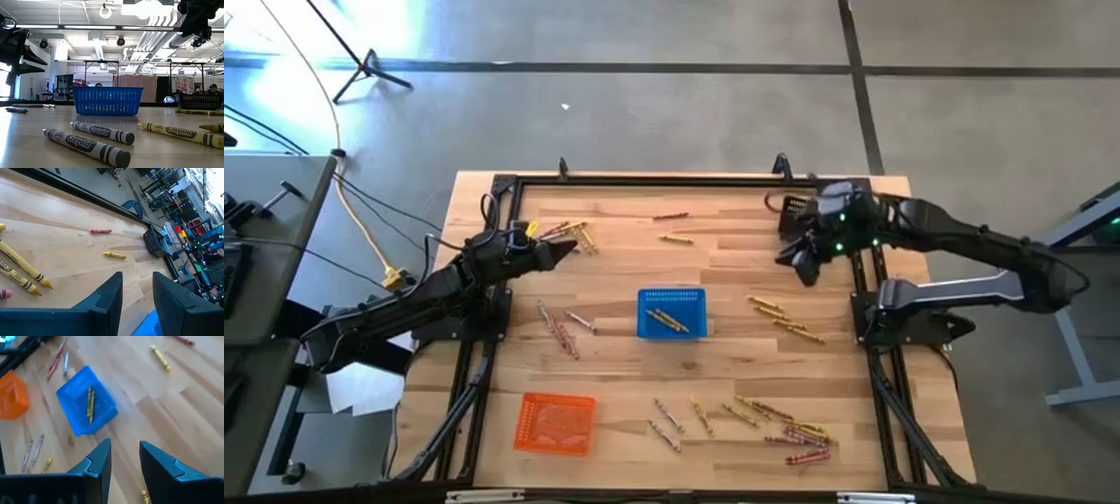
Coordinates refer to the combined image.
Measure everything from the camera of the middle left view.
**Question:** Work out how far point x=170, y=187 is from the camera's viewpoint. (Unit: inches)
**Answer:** Looks like 178 inches.

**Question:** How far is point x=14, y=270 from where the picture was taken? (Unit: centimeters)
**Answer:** Maybe 18 centimeters.

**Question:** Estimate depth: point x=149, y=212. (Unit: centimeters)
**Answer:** 495 centimeters from the camera.

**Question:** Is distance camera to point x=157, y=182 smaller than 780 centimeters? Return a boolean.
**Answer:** true

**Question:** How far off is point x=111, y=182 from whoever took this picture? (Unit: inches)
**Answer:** Looks like 152 inches.

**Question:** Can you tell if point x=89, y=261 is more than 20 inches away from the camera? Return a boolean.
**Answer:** false

